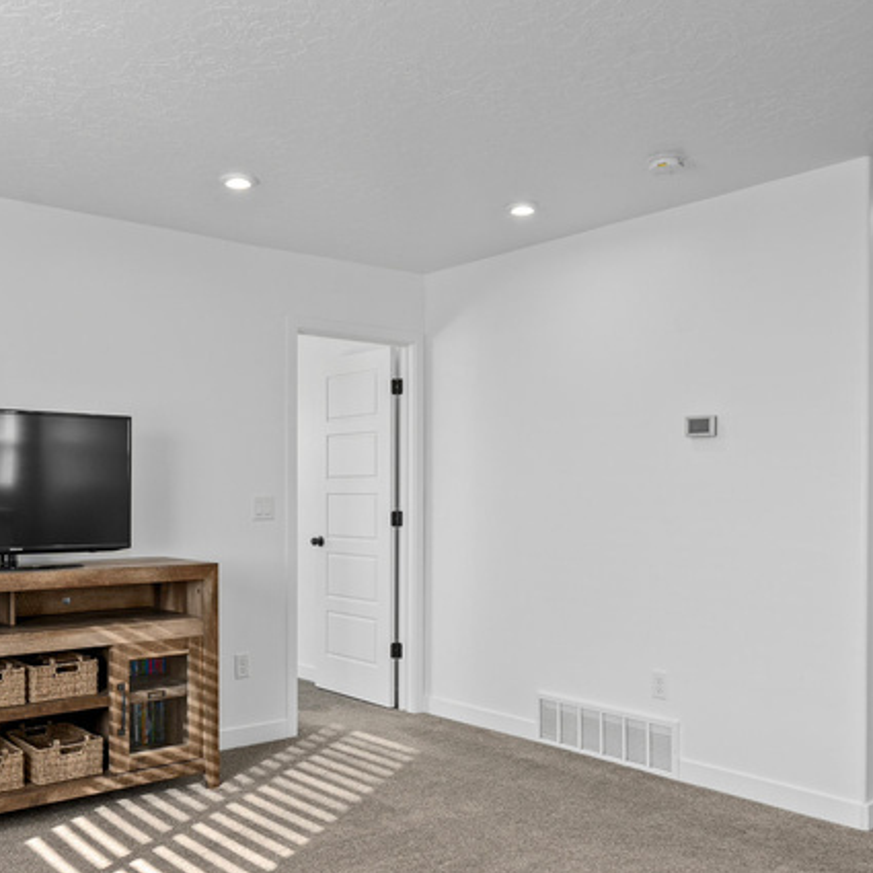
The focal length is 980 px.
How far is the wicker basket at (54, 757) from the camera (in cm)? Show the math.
Opposite edges: (5, 732), (102, 771)
Actual span: about 39.6 cm
Span in the image = sqrt((102 - 5)^2 + (771 - 732)^2) = 105 px
Distance = focal length * actual span / span in the image = 980 * 39.6 / 105 = 369.6 cm
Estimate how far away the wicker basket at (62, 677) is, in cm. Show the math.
Opposite edges: (26, 681), (99, 671)
Actual span: about 27.6 cm
Span in the image = sqrt((99 - 26)^2 + (681 - 671)^2) = 74 px
Distance = focal length * actual span / span in the image = 980 * 27.6 / 74 = 365.5 cm
